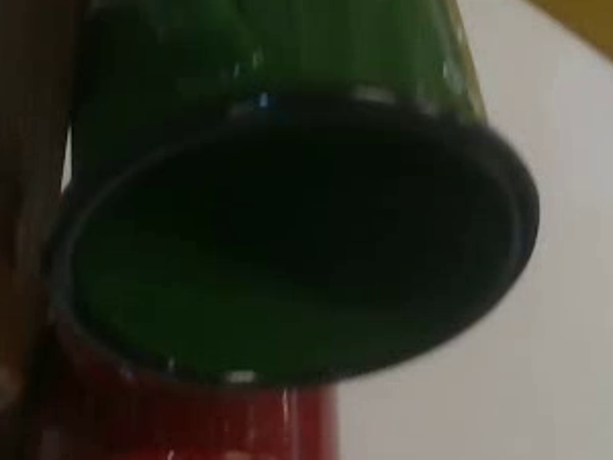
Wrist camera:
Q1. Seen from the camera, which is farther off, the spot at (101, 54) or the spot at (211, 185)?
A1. I'd go with the spot at (211, 185).

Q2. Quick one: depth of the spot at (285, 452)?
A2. Roughly 12.7 inches from the viewpoint.

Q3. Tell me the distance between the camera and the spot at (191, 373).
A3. 10.3 inches.

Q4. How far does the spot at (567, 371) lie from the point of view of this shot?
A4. 18.9 inches.

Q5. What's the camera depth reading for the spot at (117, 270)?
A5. Roughly 10.0 inches.

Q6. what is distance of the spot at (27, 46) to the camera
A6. I'd say 8.7 inches.

